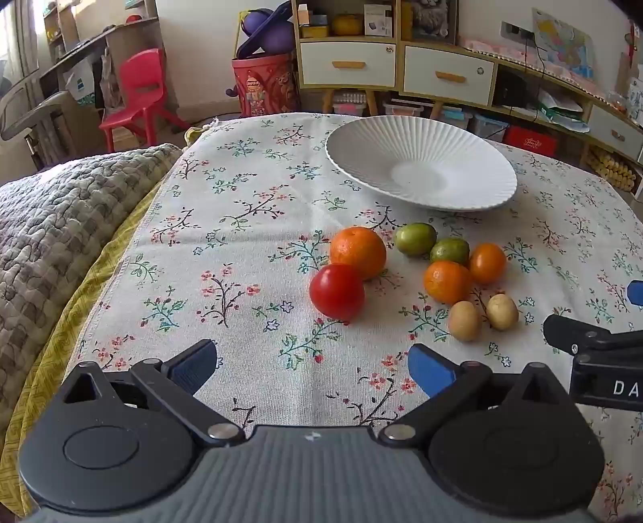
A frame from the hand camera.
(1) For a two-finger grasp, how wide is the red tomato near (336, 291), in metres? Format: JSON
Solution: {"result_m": 0.037}
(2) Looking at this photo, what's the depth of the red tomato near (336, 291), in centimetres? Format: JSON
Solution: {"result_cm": 18.7}
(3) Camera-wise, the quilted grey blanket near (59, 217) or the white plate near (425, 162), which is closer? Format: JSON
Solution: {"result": "quilted grey blanket"}
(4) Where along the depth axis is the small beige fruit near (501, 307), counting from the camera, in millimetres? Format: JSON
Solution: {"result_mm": 180}
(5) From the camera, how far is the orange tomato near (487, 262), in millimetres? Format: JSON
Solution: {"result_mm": 204}
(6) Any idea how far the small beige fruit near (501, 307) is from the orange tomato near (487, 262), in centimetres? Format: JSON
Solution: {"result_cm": 4.1}
